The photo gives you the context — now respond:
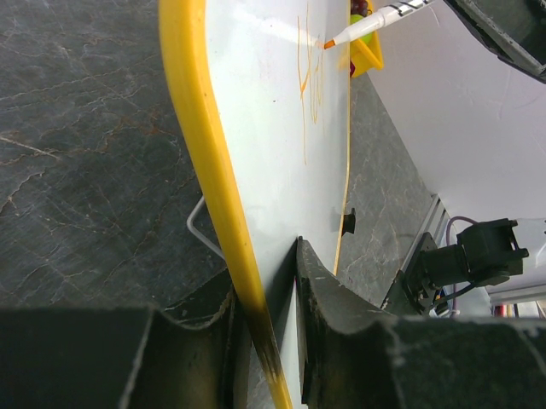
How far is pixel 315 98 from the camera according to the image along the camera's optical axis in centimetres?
16.6

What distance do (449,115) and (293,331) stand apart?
2.412 feet

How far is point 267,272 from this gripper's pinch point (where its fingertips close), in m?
0.050

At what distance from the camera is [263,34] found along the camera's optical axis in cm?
8.9

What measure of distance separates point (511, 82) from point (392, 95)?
22.9 cm

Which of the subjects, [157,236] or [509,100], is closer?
[157,236]

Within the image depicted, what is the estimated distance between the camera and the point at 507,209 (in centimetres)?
73.8

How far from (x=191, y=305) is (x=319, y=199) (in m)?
0.122

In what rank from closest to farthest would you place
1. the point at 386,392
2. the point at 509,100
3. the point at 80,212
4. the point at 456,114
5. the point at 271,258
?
the point at 386,392 → the point at 271,258 → the point at 80,212 → the point at 509,100 → the point at 456,114

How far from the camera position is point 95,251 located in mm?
211

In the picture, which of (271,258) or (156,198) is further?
(156,198)

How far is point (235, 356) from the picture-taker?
0.096 m

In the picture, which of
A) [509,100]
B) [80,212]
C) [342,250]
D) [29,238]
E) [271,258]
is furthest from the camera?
[509,100]

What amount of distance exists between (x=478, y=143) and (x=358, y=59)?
1.079ft

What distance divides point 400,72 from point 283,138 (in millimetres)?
739

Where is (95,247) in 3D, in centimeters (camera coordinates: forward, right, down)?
(21.2, -11.7, 2.7)

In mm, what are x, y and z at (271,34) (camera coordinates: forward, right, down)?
(97, -2, -50)

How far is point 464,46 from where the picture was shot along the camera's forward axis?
66.8 cm

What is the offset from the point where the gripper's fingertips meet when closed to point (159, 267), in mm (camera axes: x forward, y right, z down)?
(89, -83, 25)

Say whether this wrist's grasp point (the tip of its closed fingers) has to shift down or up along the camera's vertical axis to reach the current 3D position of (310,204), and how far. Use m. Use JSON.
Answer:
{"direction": "up", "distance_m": 0.020}

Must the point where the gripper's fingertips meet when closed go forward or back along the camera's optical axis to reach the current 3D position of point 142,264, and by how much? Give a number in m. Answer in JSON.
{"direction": "forward", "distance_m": 0.081}

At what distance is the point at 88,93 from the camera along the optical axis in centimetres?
24.5

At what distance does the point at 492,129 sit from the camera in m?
0.694

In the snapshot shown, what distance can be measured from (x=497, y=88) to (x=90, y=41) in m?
0.721

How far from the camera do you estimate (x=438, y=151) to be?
76.1 cm

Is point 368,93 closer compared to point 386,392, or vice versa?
point 386,392

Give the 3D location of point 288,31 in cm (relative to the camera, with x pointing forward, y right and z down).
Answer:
(11.5, 0.4, -6.0)
